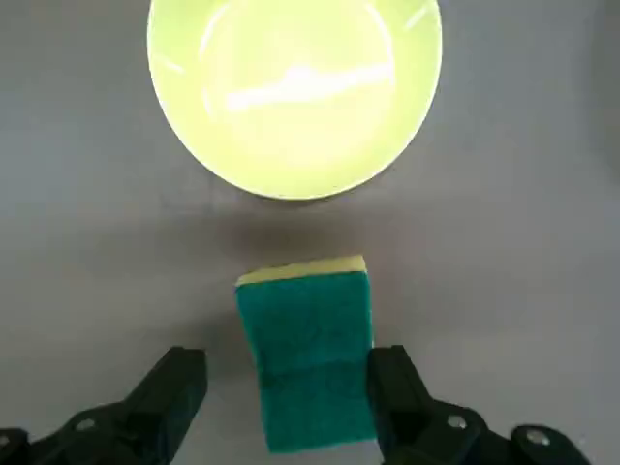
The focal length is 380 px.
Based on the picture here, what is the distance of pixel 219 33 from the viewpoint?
0.18 metres

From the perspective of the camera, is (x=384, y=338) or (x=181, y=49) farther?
(x=384, y=338)

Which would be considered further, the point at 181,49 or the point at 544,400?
the point at 544,400

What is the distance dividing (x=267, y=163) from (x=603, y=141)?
183 millimetres

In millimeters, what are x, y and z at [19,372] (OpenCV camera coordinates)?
(-179, 83, 227)

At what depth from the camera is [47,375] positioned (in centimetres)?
22.7

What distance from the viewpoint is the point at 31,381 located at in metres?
0.23

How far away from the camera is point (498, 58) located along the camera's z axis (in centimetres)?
19.5

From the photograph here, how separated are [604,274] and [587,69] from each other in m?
0.12

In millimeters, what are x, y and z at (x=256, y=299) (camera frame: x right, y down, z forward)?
(-28, 31, 186)

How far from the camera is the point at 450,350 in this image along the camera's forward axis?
22.8 centimetres

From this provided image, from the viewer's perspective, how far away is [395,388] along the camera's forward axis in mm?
108

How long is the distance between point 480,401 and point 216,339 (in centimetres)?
17.0

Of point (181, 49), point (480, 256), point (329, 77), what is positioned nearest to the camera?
point (181, 49)

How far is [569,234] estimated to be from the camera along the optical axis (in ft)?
0.70

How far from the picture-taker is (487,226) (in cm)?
21.3

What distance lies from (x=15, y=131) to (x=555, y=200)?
0.30 metres

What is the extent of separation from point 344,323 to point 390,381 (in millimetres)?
77

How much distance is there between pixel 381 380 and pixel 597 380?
0.20m

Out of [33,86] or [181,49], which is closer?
[181,49]

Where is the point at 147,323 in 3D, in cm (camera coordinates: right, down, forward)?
(-9.8, 5.2, 22.2)

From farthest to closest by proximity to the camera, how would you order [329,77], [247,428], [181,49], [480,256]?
[247,428], [480,256], [329,77], [181,49]

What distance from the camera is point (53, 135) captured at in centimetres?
19.9
